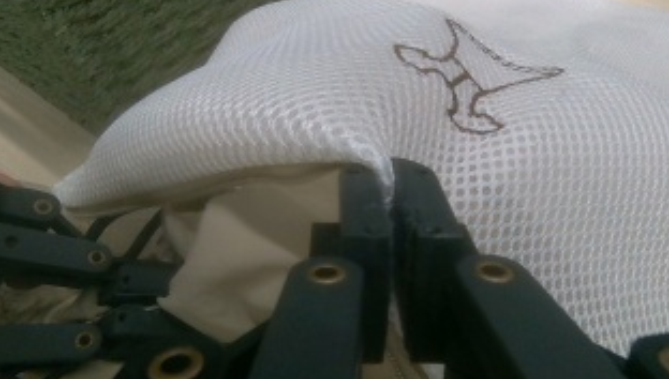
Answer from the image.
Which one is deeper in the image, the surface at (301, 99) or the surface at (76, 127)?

The surface at (76, 127)

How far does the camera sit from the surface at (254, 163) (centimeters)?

~12.1 cm

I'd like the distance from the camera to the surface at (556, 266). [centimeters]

~13.5 cm

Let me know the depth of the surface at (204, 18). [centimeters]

~28.7 cm

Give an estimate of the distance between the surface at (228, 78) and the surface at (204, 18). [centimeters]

~16.6 cm

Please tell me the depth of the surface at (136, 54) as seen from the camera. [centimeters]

~26.3 cm

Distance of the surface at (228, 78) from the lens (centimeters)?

~14.6 cm

